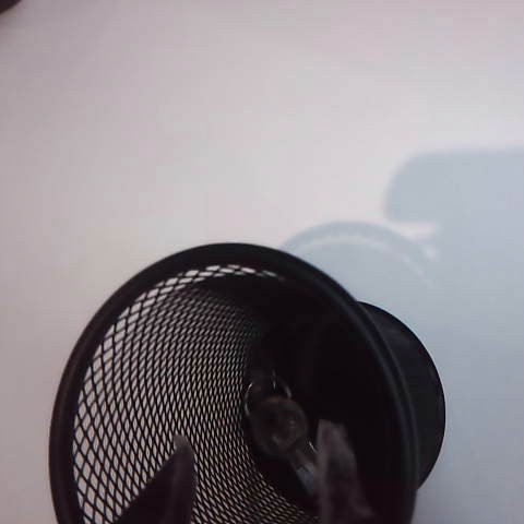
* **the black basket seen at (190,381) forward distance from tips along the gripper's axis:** 6 cm
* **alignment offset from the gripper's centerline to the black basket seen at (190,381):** 3 cm to the left, 4 cm down
